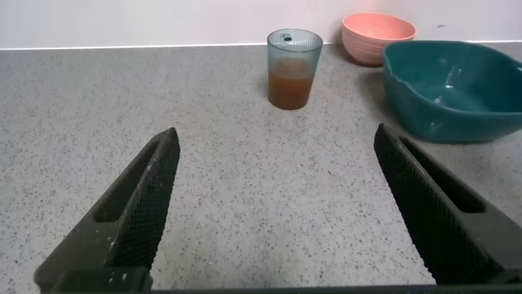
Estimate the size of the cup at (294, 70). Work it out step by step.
True size ≈ 13.0 cm
Edges: (294, 28), (294, 109)
Size in the image = 109 - 28 = 81 px
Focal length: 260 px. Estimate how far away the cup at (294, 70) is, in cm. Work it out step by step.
Depth = focal length * true size / size in the image = 260 * 13.0 / 81 = 41.7 cm
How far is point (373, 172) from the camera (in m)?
0.35
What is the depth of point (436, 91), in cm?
49.2
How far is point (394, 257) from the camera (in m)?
0.27
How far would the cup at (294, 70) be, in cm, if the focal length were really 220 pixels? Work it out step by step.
Depth = focal length * true size / size in the image = 220 * 13.0 / 81 = 35.3 cm
